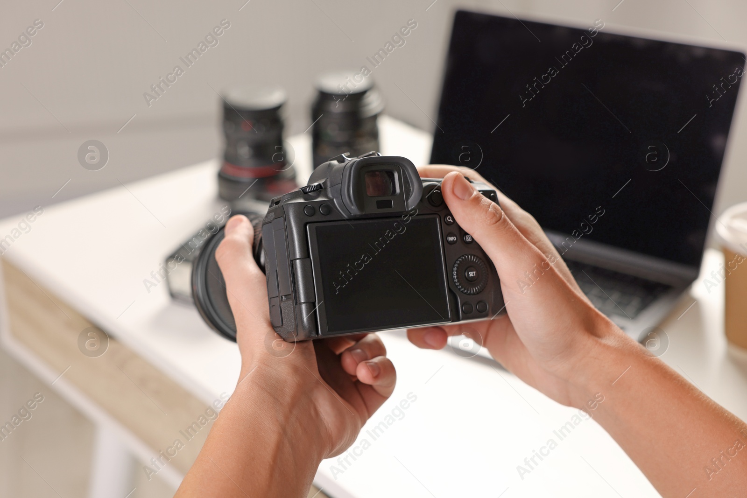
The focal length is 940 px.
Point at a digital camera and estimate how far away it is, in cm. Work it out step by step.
Pixel: (360, 255)
Edges: (194, 269), (479, 246)
Apparent span = sqrt((479 - 194)**2 + (269 - 246)**2) = 286 px
Physical span ~ 17.2 cm
Depth = focal length * physical span / apparent span = 940 * 17.2 / 286 = 56.5 cm
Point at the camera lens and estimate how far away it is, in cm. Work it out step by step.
Pixel: (216, 281)
Edges: (207, 322), (241, 213)
Apparent span = sqrt((241 - 207)**2 + (322 - 213)**2) = 114 px
Physical span ~ 8.1 cm
Depth = focal length * physical span / apparent span = 940 * 8.1 / 114 = 66.8 cm
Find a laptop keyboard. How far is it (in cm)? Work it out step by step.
Pixel: (616, 289)
Edges: (566, 263), (653, 301)
Apparent span = sqrt((653 - 566)**2 + (301 - 263)**2) = 95 px
Physical span ~ 7.7 cm
Depth = focal length * physical span / apparent span = 940 * 7.7 / 95 = 76.2 cm
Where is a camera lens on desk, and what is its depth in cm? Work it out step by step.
Pixel: (254, 145)
Edges: (254, 87), (256, 199)
Apparent span = sqrt((256 - 254)**2 + (199 - 87)**2) = 112 px
Physical span ~ 10.8 cm
Depth = focal length * physical span / apparent span = 940 * 10.8 / 112 = 90.6 cm
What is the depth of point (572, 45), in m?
0.770
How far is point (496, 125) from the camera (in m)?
0.817
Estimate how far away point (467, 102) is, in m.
0.832
